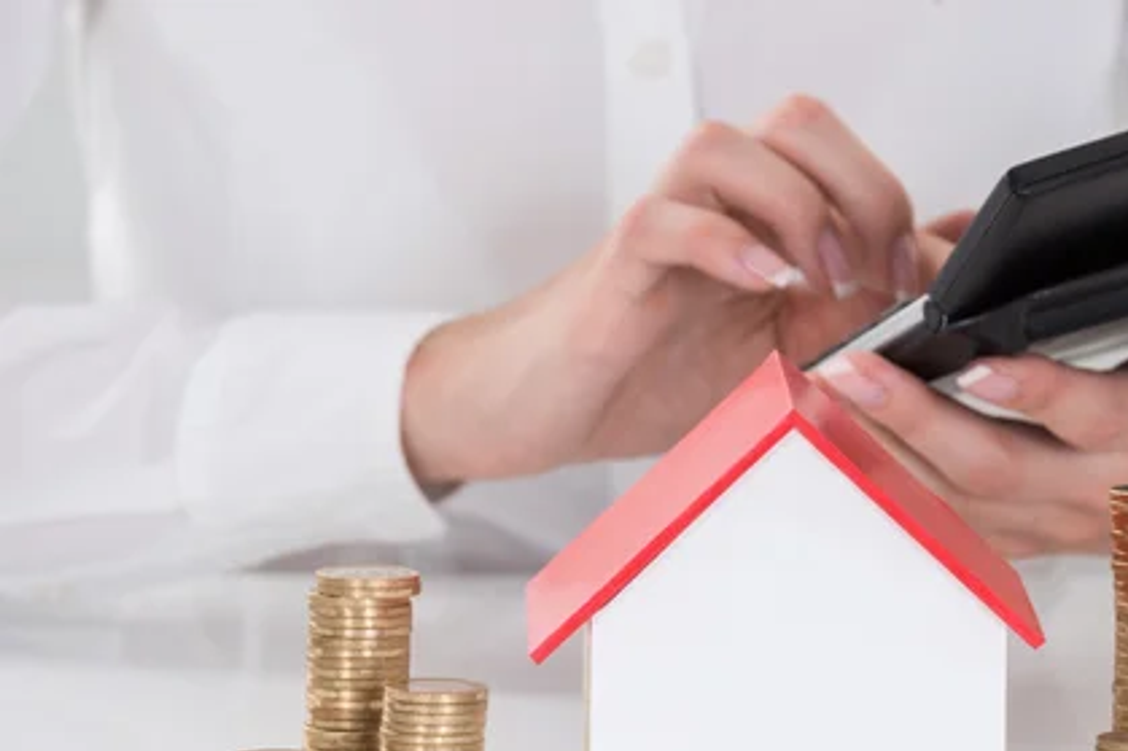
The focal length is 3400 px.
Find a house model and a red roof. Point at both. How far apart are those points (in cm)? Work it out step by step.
House model: pixel (787, 666), depth ≈ 70.7 cm
Red roof: pixel (728, 464), depth ≈ 70.1 cm
Difference across the image ≈ 4.4 cm
Depth difference = 70.7 - 70.1 = 0.6 cm
Straight-line distance = sqrt(difference across the image^2 + depth difference^2) = sqrt(4.4^2 + 0.6^2) = 4.4 cm
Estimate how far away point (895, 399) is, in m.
0.86
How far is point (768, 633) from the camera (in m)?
0.71
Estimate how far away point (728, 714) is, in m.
0.71
